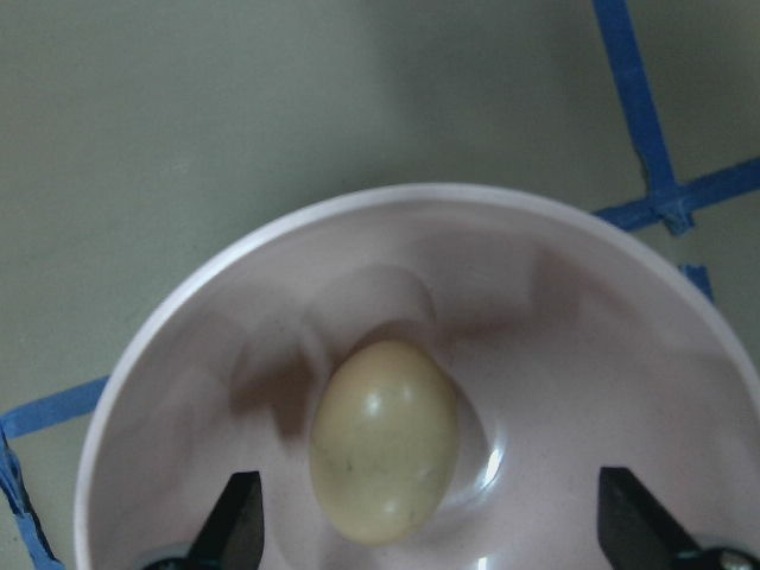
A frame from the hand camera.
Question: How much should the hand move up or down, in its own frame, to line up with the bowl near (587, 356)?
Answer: 1.4 inches up

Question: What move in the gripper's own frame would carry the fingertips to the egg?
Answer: 0.5 inches left, 0.6 inches up, 0.4 inches back

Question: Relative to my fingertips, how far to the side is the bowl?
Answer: 1.9 inches right

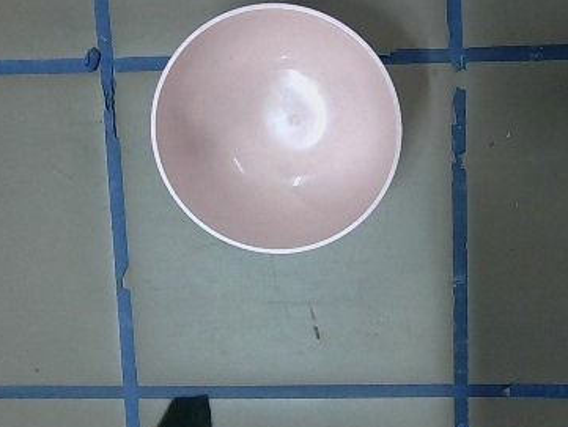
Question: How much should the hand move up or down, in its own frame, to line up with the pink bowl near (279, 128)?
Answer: 1.5 inches up

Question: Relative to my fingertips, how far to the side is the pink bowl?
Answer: 3.0 inches left

